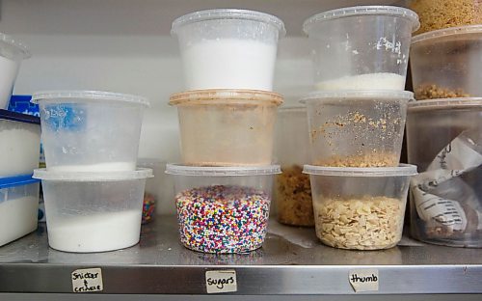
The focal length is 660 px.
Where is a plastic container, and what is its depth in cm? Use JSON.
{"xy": [293, 168], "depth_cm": 80.7}
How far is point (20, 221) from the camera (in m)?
0.713
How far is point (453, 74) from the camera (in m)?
0.696
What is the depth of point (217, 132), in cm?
66.8
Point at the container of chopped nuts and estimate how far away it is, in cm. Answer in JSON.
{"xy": [360, 205], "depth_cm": 67.1}
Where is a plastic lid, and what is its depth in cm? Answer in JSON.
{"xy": [93, 175], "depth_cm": 65.6}
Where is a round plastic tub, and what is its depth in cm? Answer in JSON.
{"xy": [93, 208], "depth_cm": 66.9}
